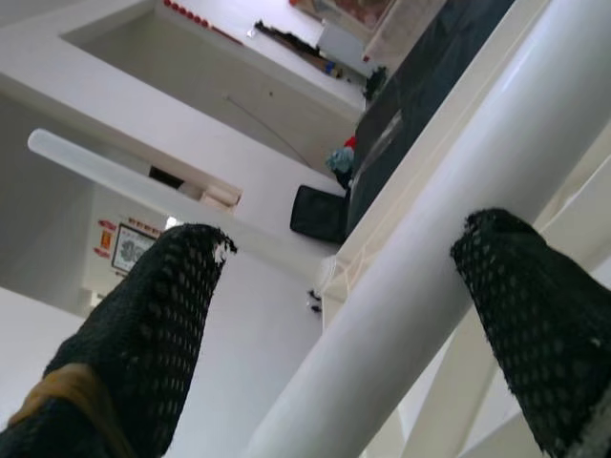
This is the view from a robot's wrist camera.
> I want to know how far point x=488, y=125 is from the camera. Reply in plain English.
From the viewpoint of this photo, point x=488, y=125 is 9.7 centimeters away.
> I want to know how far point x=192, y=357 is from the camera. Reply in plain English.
From the viewpoint of this photo, point x=192, y=357 is 7.6 centimeters away.
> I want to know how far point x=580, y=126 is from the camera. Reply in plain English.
From the viewpoint of this photo, point x=580, y=126 is 9.0 centimeters away.
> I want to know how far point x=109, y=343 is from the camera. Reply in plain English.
From the viewpoint of this photo, point x=109, y=343 is 5.8 centimeters away.
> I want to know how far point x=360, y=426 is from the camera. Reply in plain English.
From the viewpoint of this photo, point x=360, y=426 is 10.1 centimeters away.
